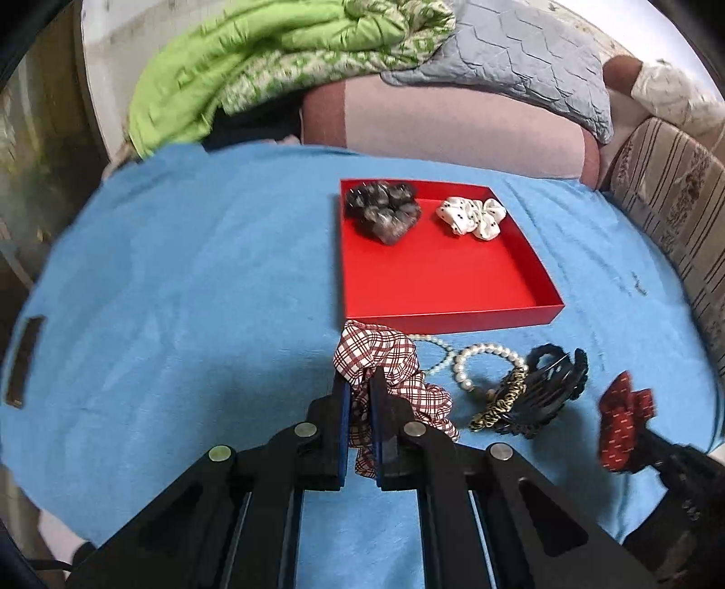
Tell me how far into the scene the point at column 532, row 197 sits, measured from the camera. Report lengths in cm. approx. 44.9cm
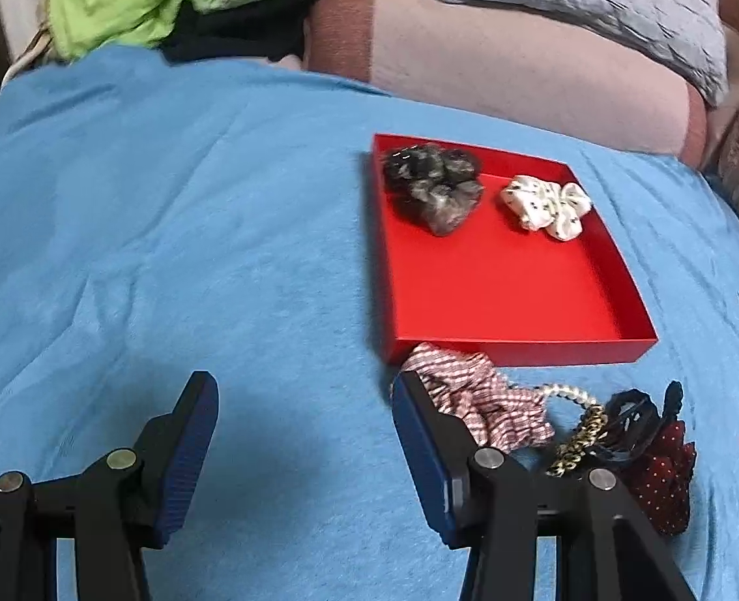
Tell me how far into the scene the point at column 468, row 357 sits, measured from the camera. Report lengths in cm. approx. 24.2cm
